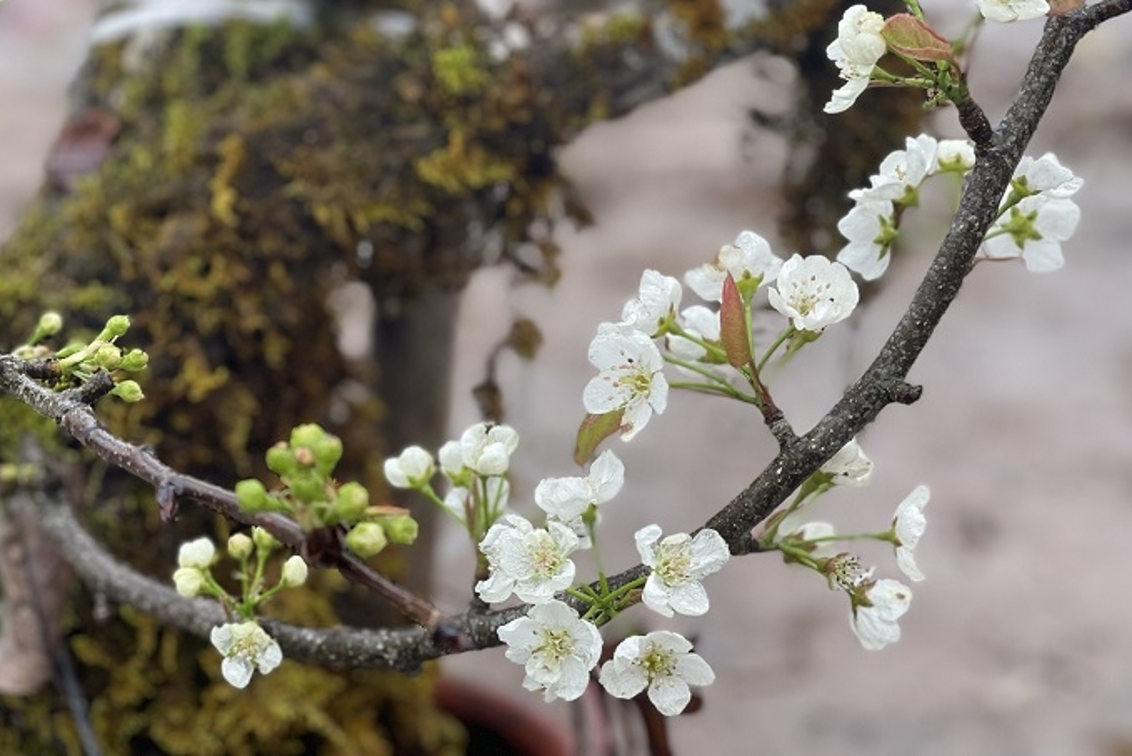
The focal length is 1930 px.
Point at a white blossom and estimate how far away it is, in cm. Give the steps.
Pixel: (656, 671)
Edge pixels: (602, 668), (714, 675)
Size in the image = √((714 - 602)² + (675 - 668)²) = 112 px
Actual size ≈ 2.6 cm
Distance = focal length · actual size / size in the image = 1930 · 2.6 / 112 = 44.8 cm
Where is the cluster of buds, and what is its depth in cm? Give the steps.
Pixel: (325, 494)
Edge pixels: (265, 458), (410, 543)
Size in the image = √((410 - 265)² + (543 - 458)²) = 168 px
Actual size ≈ 3.6 cm
Distance = focal length · actual size / size in the image = 1930 · 3.6 / 168 = 41.4 cm
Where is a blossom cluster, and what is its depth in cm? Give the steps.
Pixel: (555, 568)
Edge pixels: (452, 441), (689, 698)
Size in the image = √((689 - 452)² + (698 - 441)²) = 350 px
Actual size ≈ 8.0 cm
Distance = focal length · actual size / size in the image = 1930 · 8.0 / 350 = 44.1 cm
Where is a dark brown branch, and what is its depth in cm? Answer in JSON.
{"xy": [182, 483], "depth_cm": 43.1}
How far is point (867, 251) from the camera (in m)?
0.501
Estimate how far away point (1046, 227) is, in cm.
50.2
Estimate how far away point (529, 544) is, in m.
0.442
